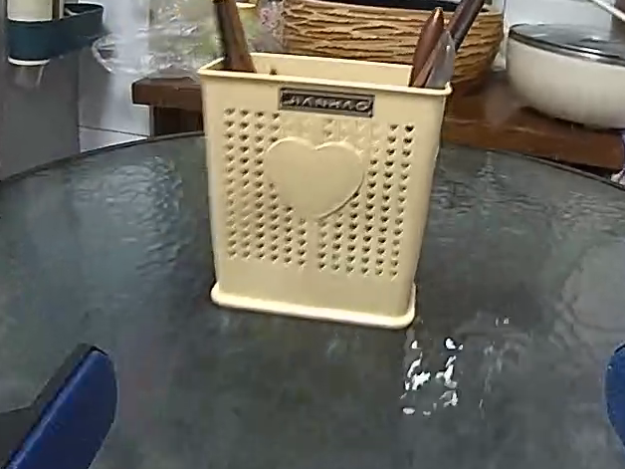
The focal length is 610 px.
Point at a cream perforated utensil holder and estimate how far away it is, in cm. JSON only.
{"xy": [317, 153], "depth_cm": 34.8}
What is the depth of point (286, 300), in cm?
39.1
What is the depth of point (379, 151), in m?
0.345
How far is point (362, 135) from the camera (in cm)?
34.2
